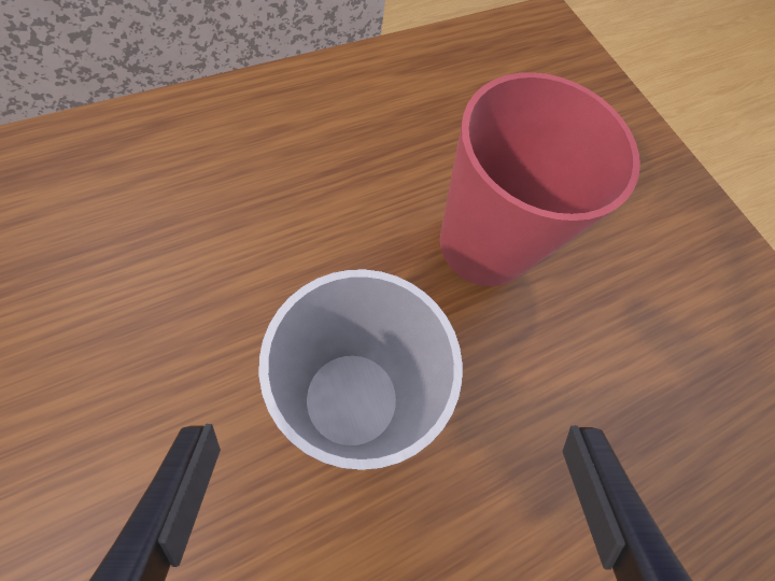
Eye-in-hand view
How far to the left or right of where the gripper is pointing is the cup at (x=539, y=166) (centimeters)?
7.7 cm right
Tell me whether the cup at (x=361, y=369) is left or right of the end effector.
left
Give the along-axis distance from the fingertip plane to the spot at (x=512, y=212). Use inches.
3.6 in
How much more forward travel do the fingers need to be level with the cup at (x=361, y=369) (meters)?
0.090 m
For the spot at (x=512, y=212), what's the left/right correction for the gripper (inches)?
1.9 in right
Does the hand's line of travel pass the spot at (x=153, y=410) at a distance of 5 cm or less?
no
